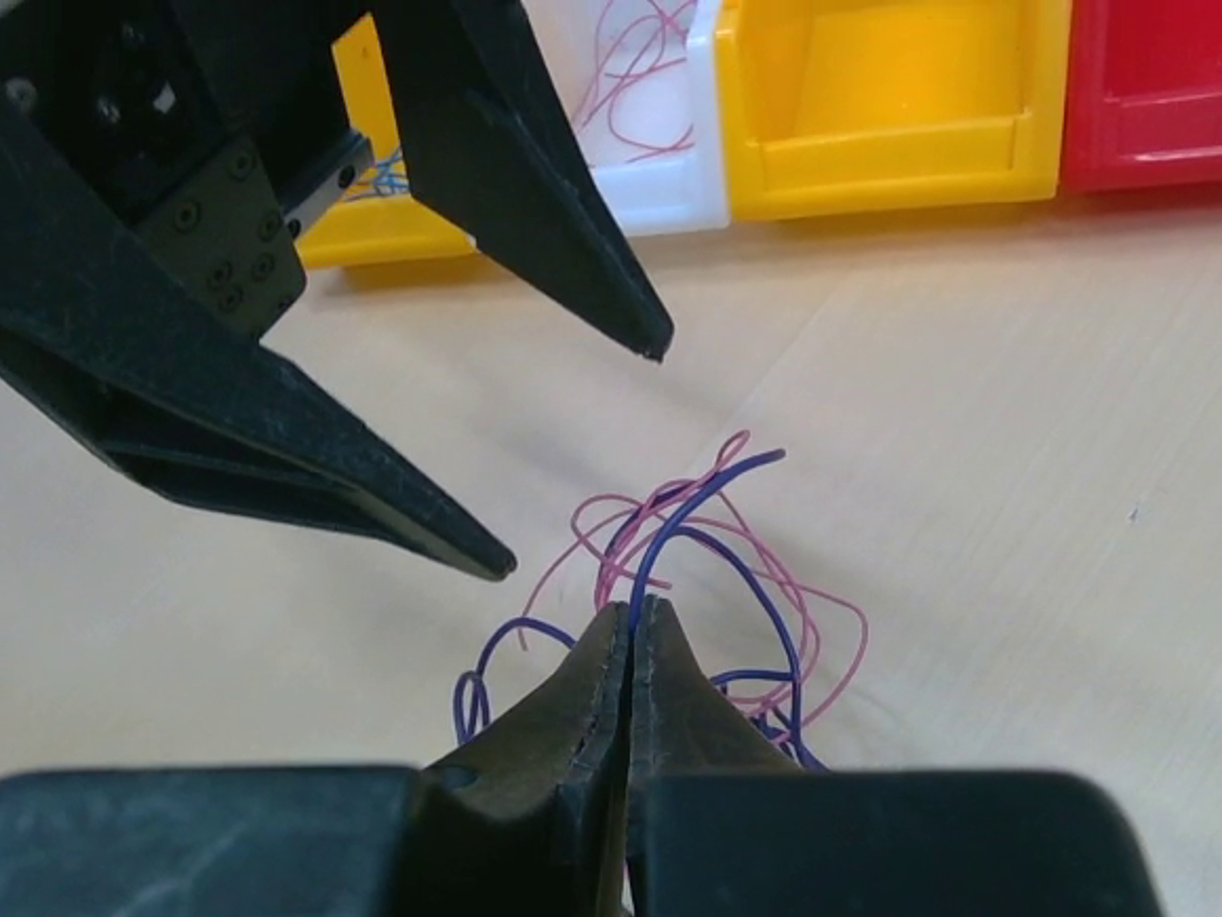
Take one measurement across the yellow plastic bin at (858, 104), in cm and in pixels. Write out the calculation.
Physical span ≈ 11.8 cm
Opposite edges: (721, 109), (1062, 109)
Apparent span = 1062 − 721 = 341 px
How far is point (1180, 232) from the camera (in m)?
0.292
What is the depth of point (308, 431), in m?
0.144
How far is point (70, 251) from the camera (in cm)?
11.3
